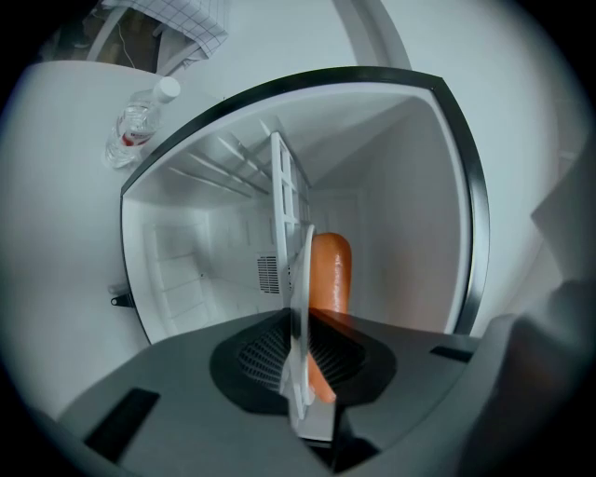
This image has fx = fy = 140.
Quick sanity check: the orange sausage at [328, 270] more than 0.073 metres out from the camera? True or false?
true
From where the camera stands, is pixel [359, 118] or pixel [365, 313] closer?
pixel [359, 118]
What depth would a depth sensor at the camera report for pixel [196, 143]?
0.095 metres
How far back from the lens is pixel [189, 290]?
0.277 metres
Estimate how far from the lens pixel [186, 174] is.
0.140 metres
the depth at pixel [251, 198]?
0.300 metres
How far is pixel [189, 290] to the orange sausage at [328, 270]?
0.345 metres
